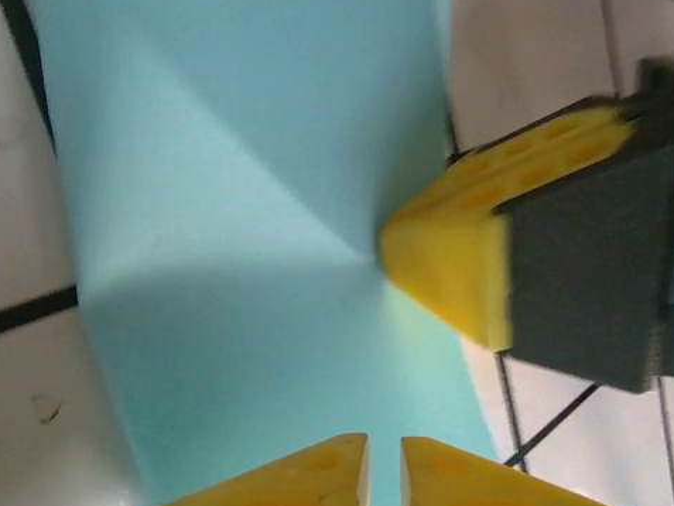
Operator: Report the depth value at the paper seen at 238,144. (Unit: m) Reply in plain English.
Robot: Around 0.123 m.
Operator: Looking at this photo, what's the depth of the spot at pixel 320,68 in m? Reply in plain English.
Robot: That's 0.135 m.
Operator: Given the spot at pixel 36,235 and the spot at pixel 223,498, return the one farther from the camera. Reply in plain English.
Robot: It would be the spot at pixel 36,235.
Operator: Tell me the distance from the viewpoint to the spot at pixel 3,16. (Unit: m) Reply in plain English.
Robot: Maybe 0.098 m.
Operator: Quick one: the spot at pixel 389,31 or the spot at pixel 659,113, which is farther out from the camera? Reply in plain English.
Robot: The spot at pixel 389,31 is farther.
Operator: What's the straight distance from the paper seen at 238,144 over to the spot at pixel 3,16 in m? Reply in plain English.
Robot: About 0.046 m, straight-line.
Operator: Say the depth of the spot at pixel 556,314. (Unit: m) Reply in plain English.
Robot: Roughly 0.117 m from the viewpoint.
